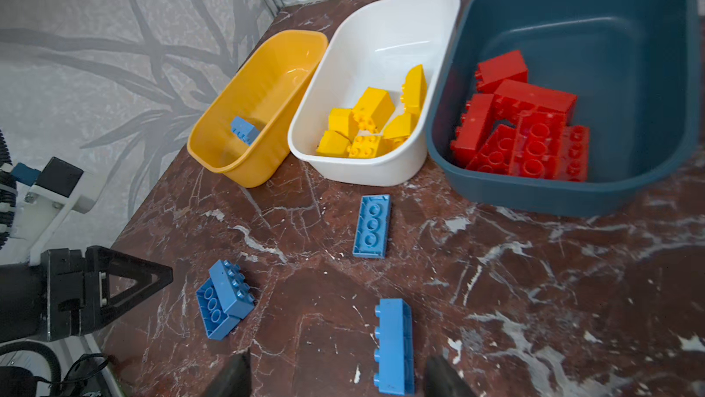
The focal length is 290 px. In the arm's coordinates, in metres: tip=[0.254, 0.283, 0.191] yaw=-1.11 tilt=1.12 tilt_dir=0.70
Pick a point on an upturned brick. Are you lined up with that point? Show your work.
Upturned brick: at (372, 226)
Spot straight below the gripper: (433, 394)
Offset right in the image ≈ -0.033 m
Offset up in the image ≈ 0.143 m
Image right, in the arm's axes = (cos(yaw), sin(yaw)) = (cos(-1.11), sin(-1.11)) = (0.445, -0.896)
Image up, in the arm's axes = (-sin(yaw), cos(yaw)) = (0.896, 0.445)
Move = offset right × image right + offset up × image up = -0.033 × (0.445, -0.896) + 0.143 × (0.896, 0.445) = (0.113, 0.093) m
New position = tip + move = (0.254, 0.283) + (0.113, 0.093) = (0.367, 0.376) m
Distance to move = √(0.113² + 0.093²) = 0.146 m
Lined up (within 0.02 m)? 0.146 ≥ 0.02, so no
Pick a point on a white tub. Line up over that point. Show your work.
White tub: at (360, 167)
Spot straight below the gripper: (433, 394)
Offset right in the image ≈ -0.025 m
Offset up in the image ≈ 0.179 m
Image right, in the arm's axes = (cos(yaw), sin(yaw)) = (cos(-1.11), sin(-1.11)) = (0.445, -0.896)
Image up, in the arm's axes = (-sin(yaw), cos(yaw)) = (0.896, 0.445)
Move = offset right × image right + offset up × image up = -0.025 × (0.445, -0.896) + 0.179 × (0.896, 0.445) = (0.149, 0.102) m
New position = tip + move = (0.254, 0.283) + (0.149, 0.102) = (0.403, 0.385) m
Distance to move = √(0.149² + 0.102²) = 0.181 m
Lined up to begin with (within 0.02 m)? 0.181 ≥ 0.02, so no
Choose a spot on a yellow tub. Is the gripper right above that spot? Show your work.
Yellow tub: at (258, 169)
Spot straight below the gripper: (433, 394)
Offset right in the image ≈ -0.177 m
Offset up in the image ≈ 0.246 m
Image right, in the arm's axes = (cos(yaw), sin(yaw)) = (cos(-1.11), sin(-1.11)) = (0.445, -0.896)
Image up, in the arm's axes = (-sin(yaw), cos(yaw)) = (0.896, 0.445)
Move = offset right × image right + offset up × image up = -0.177 × (0.445, -0.896) + 0.246 × (0.896, 0.445) = (0.142, 0.268) m
New position = tip + move = (0.254, 0.283) + (0.142, 0.268) = (0.396, 0.551) m
Distance to move = √(0.142² + 0.268²) = 0.303 m
Lined up (within 0.02 m)? 0.303 ≥ 0.02, so no
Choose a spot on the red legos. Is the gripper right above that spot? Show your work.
Red legos: at (522, 135)
Spot straight below the gripper: (433, 394)
Offset right in the image ≈ 0.114 m
Offset up in the image ≈ 0.164 m
Image right, in the arm's axes = (cos(yaw), sin(yaw)) = (cos(-1.11), sin(-1.11)) = (0.445, -0.896)
Image up, in the arm's axes = (-sin(yaw), cos(yaw)) = (0.896, 0.445)
Move = offset right × image right + offset up × image up = 0.114 × (0.445, -0.896) + 0.164 × (0.896, 0.445) = (0.198, -0.029) m
New position = tip + move = (0.254, 0.283) + (0.198, -0.029) = (0.452, 0.254) m
Distance to move = √(0.198² + (-0.029)²) = 0.200 m
Lined up (within 0.02 m)? 0.200 ≥ 0.02, so no
